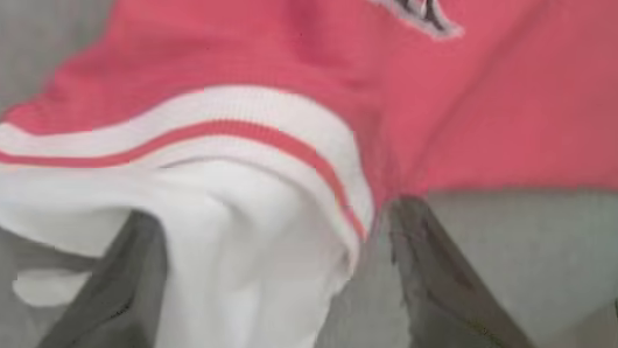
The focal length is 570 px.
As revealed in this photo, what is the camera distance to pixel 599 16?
0.313 m

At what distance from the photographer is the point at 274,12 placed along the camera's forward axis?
0.158 meters

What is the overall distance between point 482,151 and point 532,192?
0.159 feet

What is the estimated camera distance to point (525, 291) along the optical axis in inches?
11.06

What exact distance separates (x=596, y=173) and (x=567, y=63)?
0.060 meters

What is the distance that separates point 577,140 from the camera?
0.296 metres

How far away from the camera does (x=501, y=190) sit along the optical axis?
26.4 cm

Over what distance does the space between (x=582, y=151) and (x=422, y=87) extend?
0.127 metres

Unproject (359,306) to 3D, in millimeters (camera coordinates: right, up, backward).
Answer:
(19, -49, -212)

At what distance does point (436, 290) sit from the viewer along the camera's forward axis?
84 millimetres

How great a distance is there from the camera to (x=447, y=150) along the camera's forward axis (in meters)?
0.236

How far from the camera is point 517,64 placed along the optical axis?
0.267 m

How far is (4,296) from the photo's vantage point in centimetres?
14.0

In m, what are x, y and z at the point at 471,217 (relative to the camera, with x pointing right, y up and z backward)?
(0.070, -0.019, -0.251)

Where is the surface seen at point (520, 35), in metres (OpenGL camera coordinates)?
(0.096, 0.063, -0.263)
